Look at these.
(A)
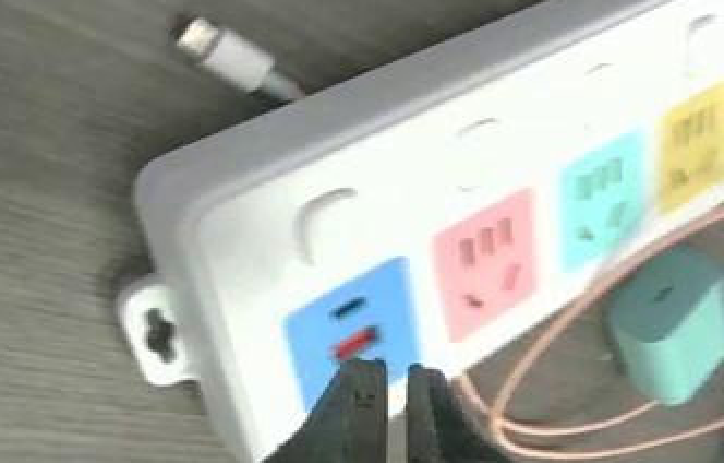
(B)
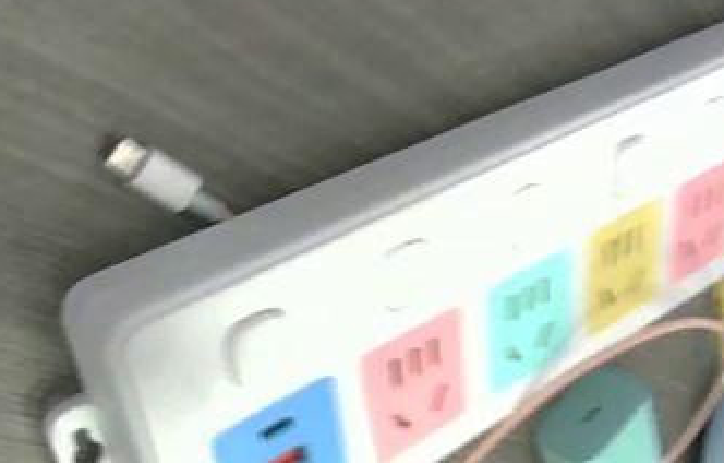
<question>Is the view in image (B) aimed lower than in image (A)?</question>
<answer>no</answer>
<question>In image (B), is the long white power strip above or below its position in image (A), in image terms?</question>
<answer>below</answer>
